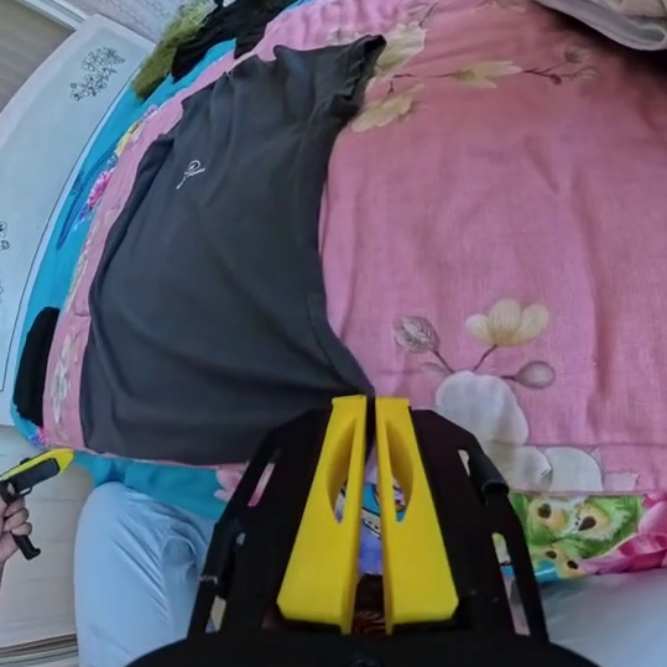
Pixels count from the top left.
How far are pixel column 397, row 99 and pixel column 93, row 452 from each other in centimetres? Use a full sentence.

Measured point to point, pixel column 397, row 99 and pixel column 93, row 452 are 59.3 centimeters apart.

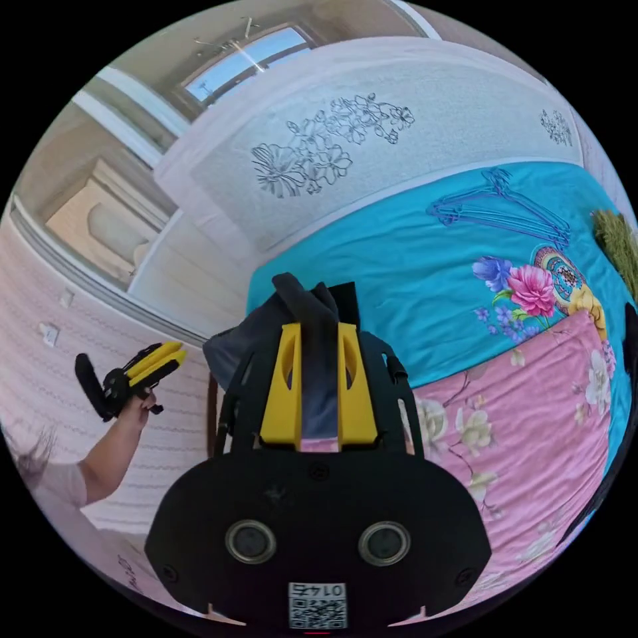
How far are pixel column 459, row 320 and pixel column 269, row 443 from each other in centimetres? Use a full sentence.

Measured point to point, pixel column 459, row 320 and pixel column 269, row 443 are 35.1 centimeters apart.

